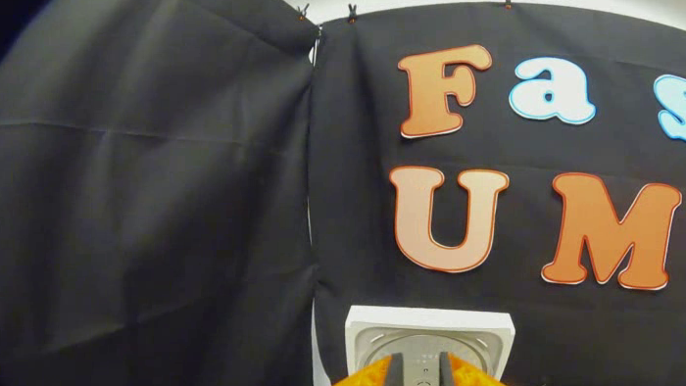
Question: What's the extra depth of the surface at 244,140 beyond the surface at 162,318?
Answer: 255 mm.

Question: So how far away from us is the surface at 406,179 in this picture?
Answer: 853 mm.

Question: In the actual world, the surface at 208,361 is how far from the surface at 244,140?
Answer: 631 mm.

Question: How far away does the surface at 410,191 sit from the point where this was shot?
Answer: 844 mm.

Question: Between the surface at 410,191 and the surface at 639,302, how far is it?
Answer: 725 mm.

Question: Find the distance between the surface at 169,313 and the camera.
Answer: 553 mm.

